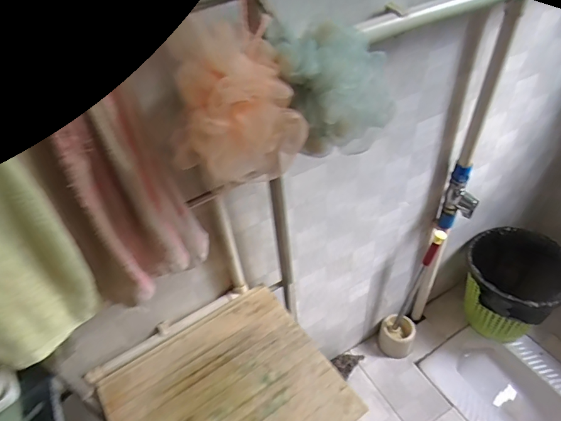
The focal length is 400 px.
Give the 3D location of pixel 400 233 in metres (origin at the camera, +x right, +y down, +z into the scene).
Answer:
(0.322, 0.062, 1.087)

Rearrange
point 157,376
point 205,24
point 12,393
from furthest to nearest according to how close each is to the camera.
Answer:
point 157,376 > point 12,393 > point 205,24

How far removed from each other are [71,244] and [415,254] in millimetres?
1015

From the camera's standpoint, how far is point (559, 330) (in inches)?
52.29

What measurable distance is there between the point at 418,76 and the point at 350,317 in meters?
0.769

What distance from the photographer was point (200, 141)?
41.7 centimetres

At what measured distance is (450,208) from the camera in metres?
1.079

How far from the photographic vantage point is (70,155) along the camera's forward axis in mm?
415

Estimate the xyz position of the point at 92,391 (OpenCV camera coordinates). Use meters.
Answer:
(-0.326, 0.314, 0.702)

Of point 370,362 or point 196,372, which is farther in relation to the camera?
point 370,362

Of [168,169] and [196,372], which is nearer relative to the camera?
[168,169]

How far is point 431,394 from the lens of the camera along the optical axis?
1266 mm

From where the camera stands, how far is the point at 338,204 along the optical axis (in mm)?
872

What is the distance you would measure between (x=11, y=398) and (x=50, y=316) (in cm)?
20.3

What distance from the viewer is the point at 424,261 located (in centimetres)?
112.1

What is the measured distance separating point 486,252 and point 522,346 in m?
0.356

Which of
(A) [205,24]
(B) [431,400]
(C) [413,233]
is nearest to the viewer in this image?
(A) [205,24]

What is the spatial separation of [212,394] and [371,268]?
0.594 meters

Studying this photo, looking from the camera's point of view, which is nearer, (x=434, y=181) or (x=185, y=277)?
(x=185, y=277)

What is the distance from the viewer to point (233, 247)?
737 mm

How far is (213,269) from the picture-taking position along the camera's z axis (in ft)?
2.532

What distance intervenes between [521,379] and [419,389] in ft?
1.149

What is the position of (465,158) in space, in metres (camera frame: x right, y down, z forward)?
(0.434, -0.122, 0.951)
